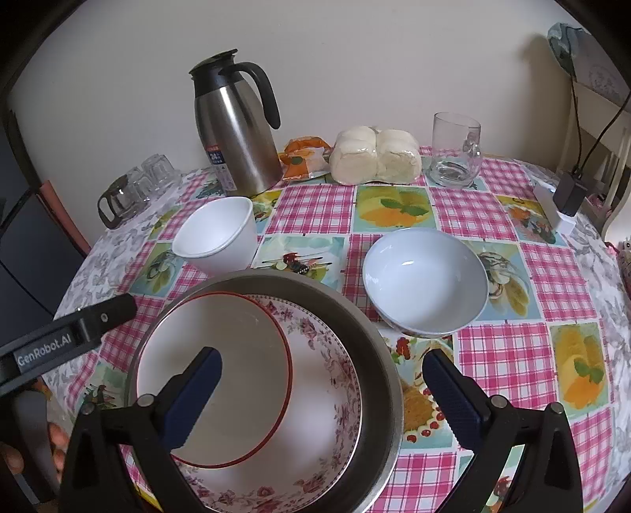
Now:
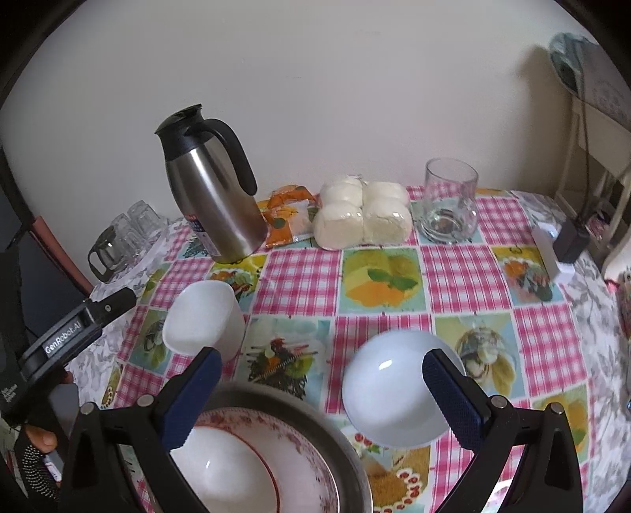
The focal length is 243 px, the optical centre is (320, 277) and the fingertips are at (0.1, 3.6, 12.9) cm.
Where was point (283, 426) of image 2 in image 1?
[297, 310]
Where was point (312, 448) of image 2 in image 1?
[330, 334]
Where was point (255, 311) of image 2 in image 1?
[268, 232]
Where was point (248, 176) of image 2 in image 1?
[273, 111]
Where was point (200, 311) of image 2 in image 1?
[214, 224]
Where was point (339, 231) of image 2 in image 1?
[354, 165]
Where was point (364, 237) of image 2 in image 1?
[377, 173]
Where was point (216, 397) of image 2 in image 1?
[224, 287]
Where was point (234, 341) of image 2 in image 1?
[246, 255]
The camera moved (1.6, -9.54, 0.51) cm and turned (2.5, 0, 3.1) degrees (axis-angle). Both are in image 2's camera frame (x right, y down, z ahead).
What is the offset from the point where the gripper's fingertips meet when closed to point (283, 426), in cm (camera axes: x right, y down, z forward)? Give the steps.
Match in image 1: (297, 310)
Lens distortion: too large to triangulate
Depth by eye ≈ 18.2 cm
Right of the camera ≈ -3.2 cm
Down from the camera ≈ 13.0 cm
Offset = (right, down, depth) - fingertips = (-3.2, 13.0, 18.2) - (0.1, 3.6, 12.9) = (-3.3, 9.4, 5.3) cm
Between the fingers? no
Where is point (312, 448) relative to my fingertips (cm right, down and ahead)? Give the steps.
Match in image 1: (330, 334)
Lens distortion: too large to triangulate
Depth by eye ≈ 16.6 cm
Right of the camera ≈ -0.6 cm
Down from the camera ≈ 14.3 cm
Offset = (right, down, depth) - fingertips = (-0.6, 14.3, 16.6) - (0.1, 3.6, 12.9) = (-0.7, 10.7, 3.7) cm
Between the fingers? no
